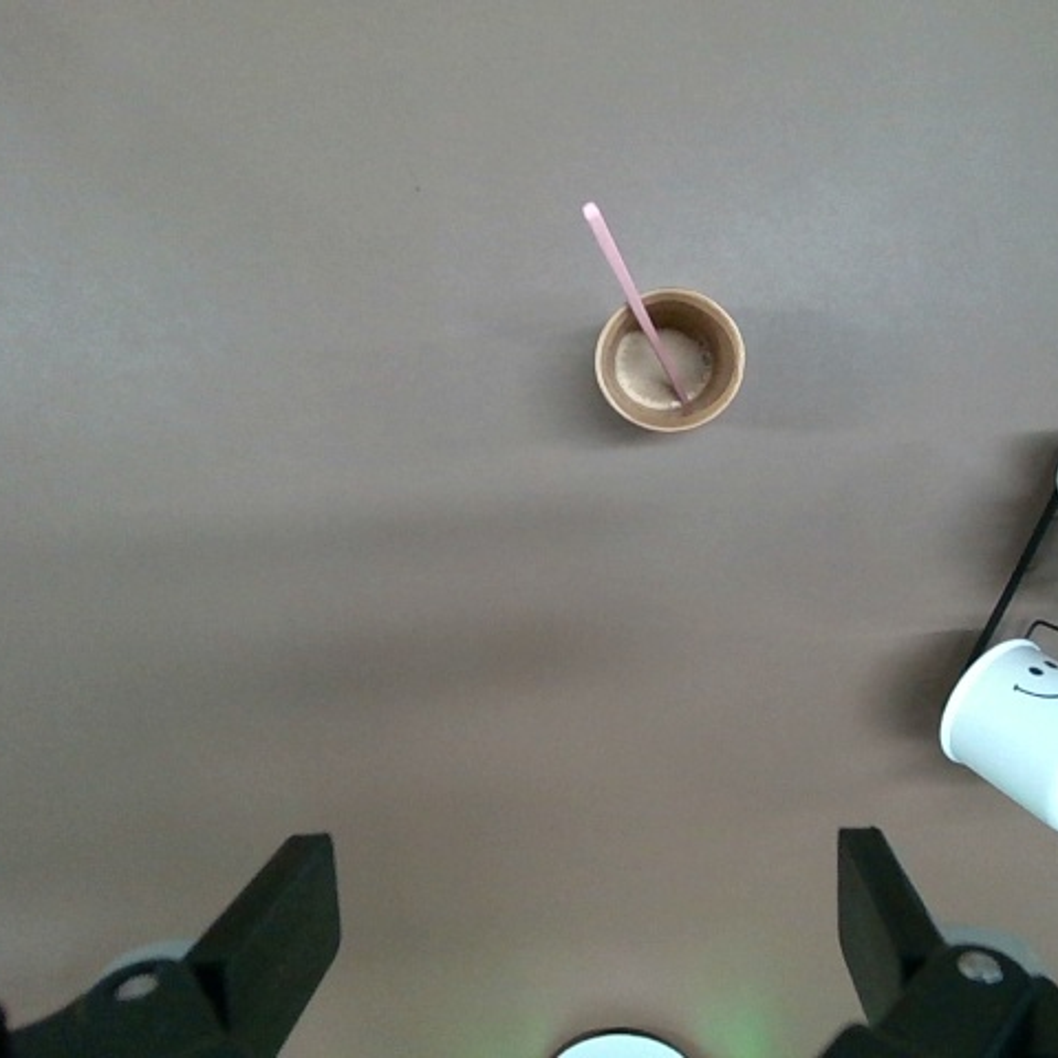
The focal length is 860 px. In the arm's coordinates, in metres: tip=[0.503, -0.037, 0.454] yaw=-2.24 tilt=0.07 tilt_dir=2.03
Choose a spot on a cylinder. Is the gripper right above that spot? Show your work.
Cylinder: at (671, 364)
Spot straight below the gripper: (643, 504)
Error right in the image: about 0.020 m
Error up in the image: about 0.097 m
Image right, in the arm's axes = (cos(yaw), sin(yaw)) = (cos(-2.24), sin(-2.24)) = (-0.620, -0.784)
Image up, in the arm's axes = (-sin(yaw), cos(yaw)) = (0.784, -0.620)
Move = error right * image right + error up * image up = 0.020 * (-0.620, -0.784) + 0.097 * (0.784, -0.620) = (0.064, -0.076) m
Target = tip + move = (0.503, -0.037) + (0.064, -0.076) = (0.567, -0.113) m
Distance to move = sqrt(0.064^2 + (-0.076)^2) = 0.099 m
Lined up (within 0.02 m)? 0.099 >= 0.02, so no
